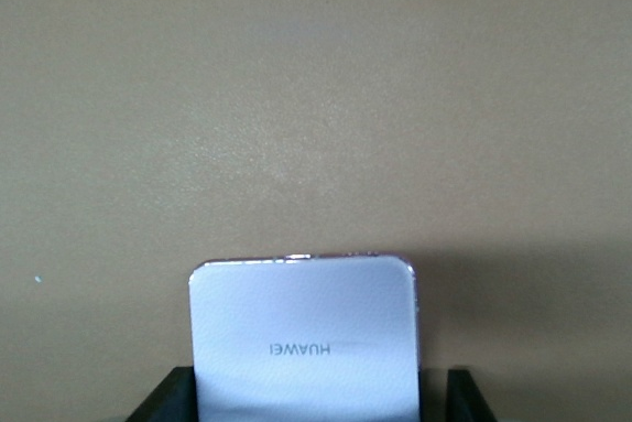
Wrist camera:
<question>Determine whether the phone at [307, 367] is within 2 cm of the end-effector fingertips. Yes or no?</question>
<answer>No.</answer>
